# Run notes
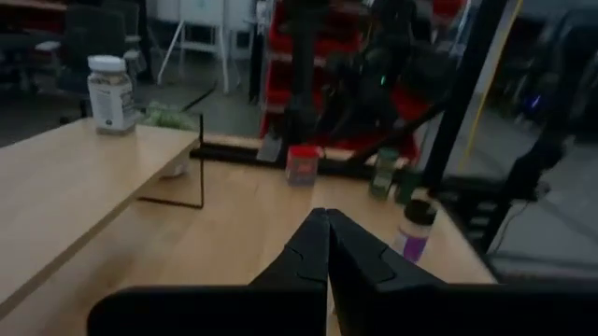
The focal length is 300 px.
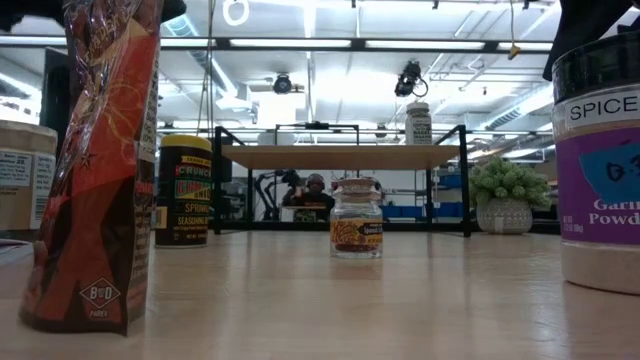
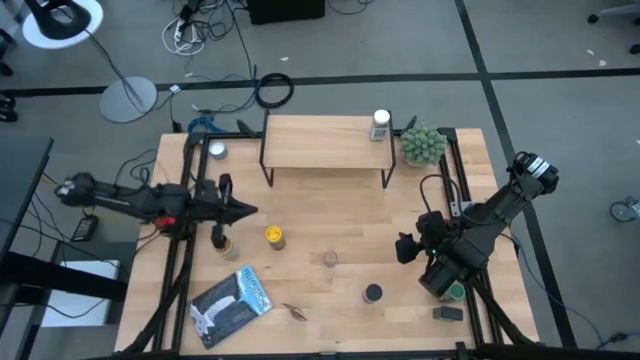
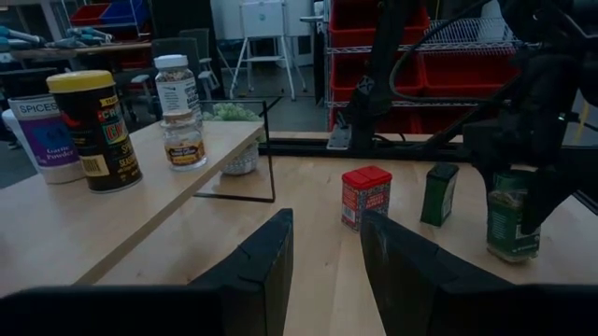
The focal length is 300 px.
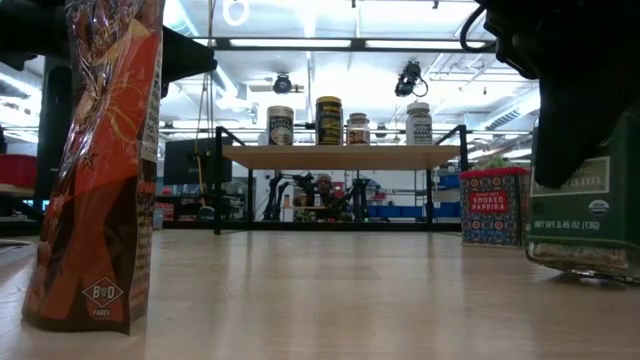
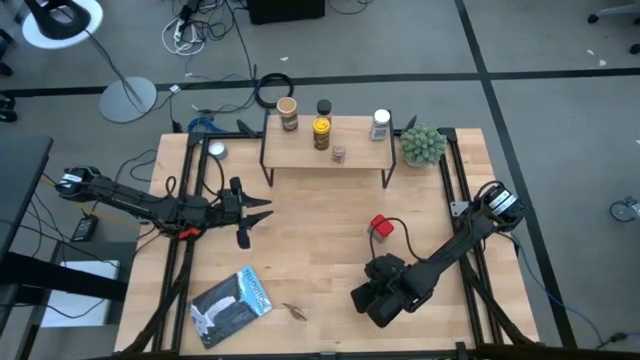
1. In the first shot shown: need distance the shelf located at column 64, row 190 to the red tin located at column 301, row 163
about 43.2 cm
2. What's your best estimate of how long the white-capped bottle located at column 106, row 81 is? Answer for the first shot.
about 11.2 cm
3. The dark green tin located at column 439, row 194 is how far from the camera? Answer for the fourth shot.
about 42.8 cm
